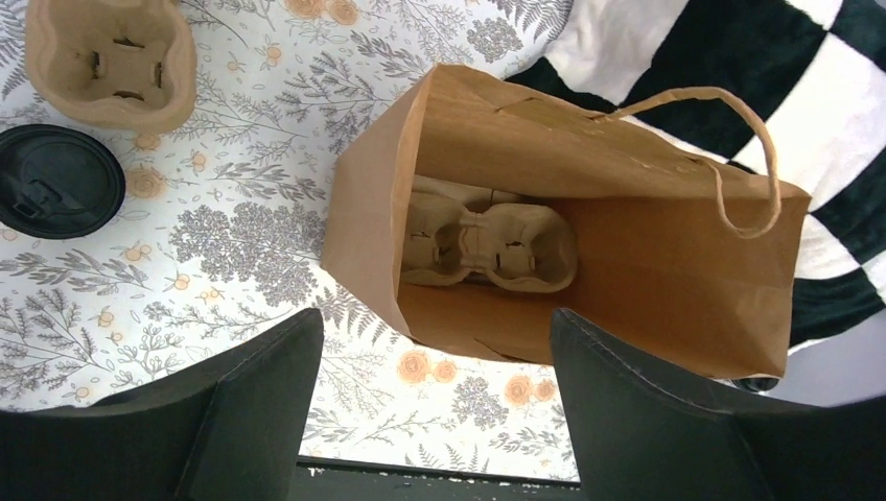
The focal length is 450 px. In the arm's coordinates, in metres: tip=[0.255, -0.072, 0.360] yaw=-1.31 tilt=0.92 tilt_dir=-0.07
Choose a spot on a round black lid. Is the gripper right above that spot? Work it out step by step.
Round black lid: pixel (63, 182)
Going straight down, the gripper lands at: (388, 294)
Gap right in the image ≈ -0.205 m
Gap up in the image ≈ 0.075 m
Image right, in the arm's axes = (cos(yaw), sin(yaw)) = (cos(-1.31), sin(-1.31)) = (0.258, -0.966)
Image up, in the arm's axes = (-sin(yaw), cos(yaw)) = (0.966, 0.258)
Move = gap right × image right + gap up × image up = -0.205 × (0.258, -0.966) + 0.075 × (0.966, 0.258) = (0.020, 0.217) m
Goal = tip + move = (0.255, -0.072) + (0.020, 0.217) = (0.275, 0.145) m
Length of the move = √(0.020² + 0.217²) = 0.218 m
Lined up (within 0.02 m)? 0.218 ≥ 0.02, so no
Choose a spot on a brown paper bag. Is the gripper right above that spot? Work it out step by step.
Brown paper bag: pixel (684, 279)
Going straight down, the gripper lands at: (388, 294)
Gap right in the image ≈ 0.251 m
Gap up in the image ≈ -0.005 m, after correcting for the viewing angle (in raw pixels, the point is above the landing spot)
Image right, in the arm's axes = (cos(yaw), sin(yaw)) = (cos(-1.31), sin(-1.31)) = (0.258, -0.966)
Image up, in the arm's axes = (-sin(yaw), cos(yaw)) = (0.966, 0.258)
Move = gap right × image right + gap up × image up = 0.251 × (0.258, -0.966) + (-0.005) × (0.966, 0.258) = (0.060, -0.244) m
Goal = tip + move = (0.255, -0.072) + (0.060, -0.244) = (0.315, -0.316) m
Length of the move = √(0.060² + (-0.244)²) = 0.251 m
Lined up (within 0.02 m)? 0.251 ≥ 0.02, so no
